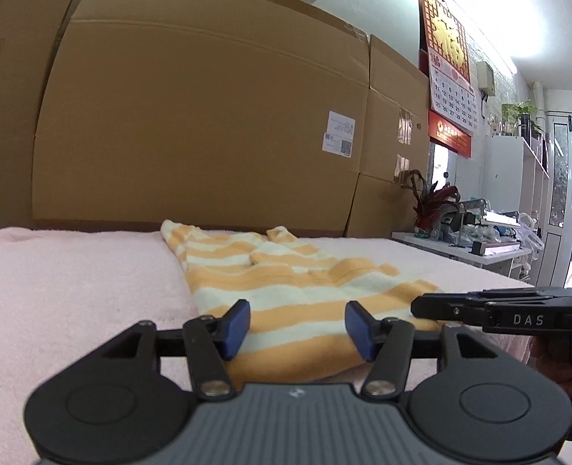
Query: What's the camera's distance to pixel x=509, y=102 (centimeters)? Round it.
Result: Its depth is about 113 cm.
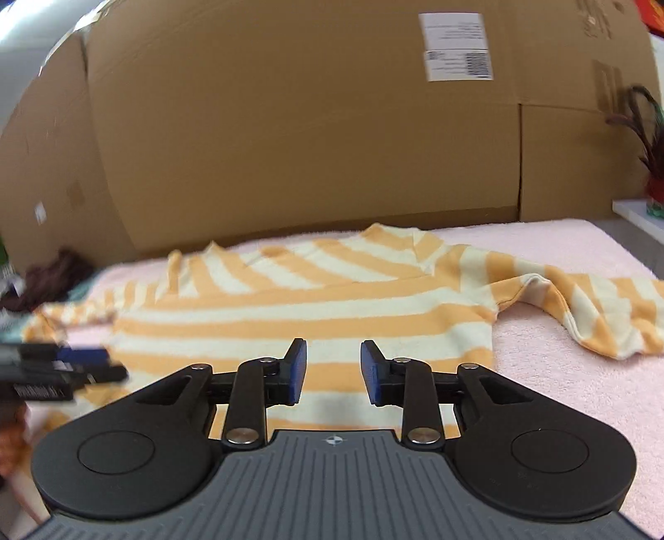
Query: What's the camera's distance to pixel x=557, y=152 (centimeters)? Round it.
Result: Its depth is about 30 cm.
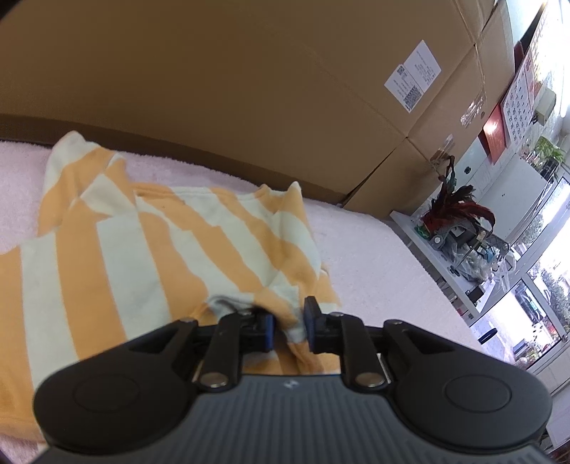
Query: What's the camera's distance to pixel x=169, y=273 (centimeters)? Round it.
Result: Its depth is about 13 cm.
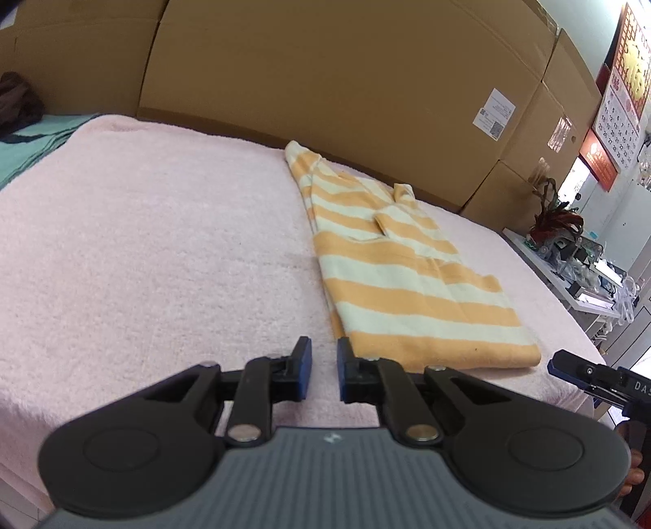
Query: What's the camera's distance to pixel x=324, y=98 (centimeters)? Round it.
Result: Its depth is about 42 cm.
